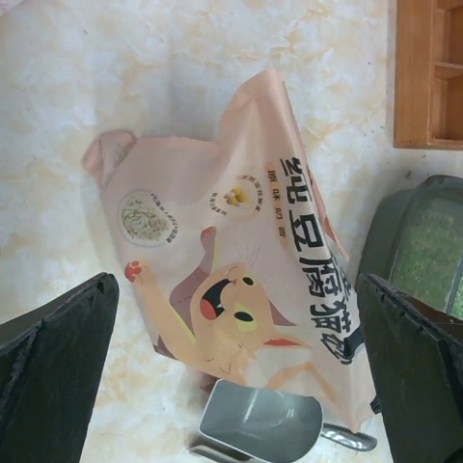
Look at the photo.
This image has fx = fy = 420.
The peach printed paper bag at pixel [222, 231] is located 14.8 cm from the end effector's fingertips.
